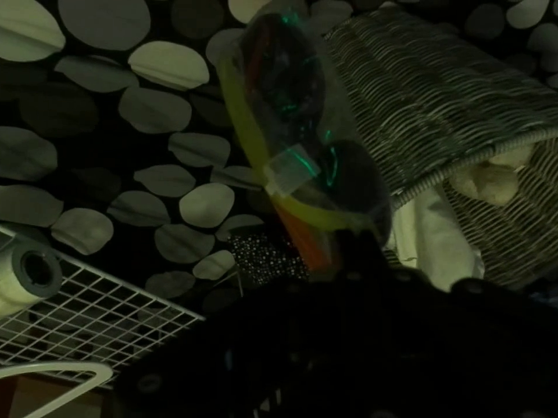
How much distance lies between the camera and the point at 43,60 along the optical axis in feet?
1.469

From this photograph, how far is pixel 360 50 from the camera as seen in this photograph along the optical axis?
0.425 metres

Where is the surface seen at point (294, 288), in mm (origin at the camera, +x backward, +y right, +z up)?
(-118, 4, -22)

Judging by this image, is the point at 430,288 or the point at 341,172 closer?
the point at 430,288

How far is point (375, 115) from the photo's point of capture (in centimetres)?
35.9

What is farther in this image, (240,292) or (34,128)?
(240,292)

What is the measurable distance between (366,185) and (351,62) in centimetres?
29.1

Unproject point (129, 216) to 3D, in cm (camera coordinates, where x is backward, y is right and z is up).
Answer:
(-65.8, -23.2, -1.2)

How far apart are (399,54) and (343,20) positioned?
0.363ft

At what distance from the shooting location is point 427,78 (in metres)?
0.351

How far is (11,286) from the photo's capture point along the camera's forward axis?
1.323ft

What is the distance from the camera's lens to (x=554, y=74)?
21.81 inches

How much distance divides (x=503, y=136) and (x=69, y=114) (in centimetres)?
45.7

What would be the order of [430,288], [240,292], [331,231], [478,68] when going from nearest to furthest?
1. [430,288]
2. [331,231]
3. [478,68]
4. [240,292]

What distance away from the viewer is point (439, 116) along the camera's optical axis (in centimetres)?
31.8

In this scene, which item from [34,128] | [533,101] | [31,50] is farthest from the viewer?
[34,128]

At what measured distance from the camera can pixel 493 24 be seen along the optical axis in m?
0.496

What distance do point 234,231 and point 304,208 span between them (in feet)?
1.749

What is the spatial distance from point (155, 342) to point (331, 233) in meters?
0.845

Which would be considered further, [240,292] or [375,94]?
[240,292]

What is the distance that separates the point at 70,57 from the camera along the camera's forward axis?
0.450 metres

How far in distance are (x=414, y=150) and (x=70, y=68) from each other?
0.373 meters

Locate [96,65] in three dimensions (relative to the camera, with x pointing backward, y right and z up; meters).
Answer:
(-0.461, -0.198, 0.156)
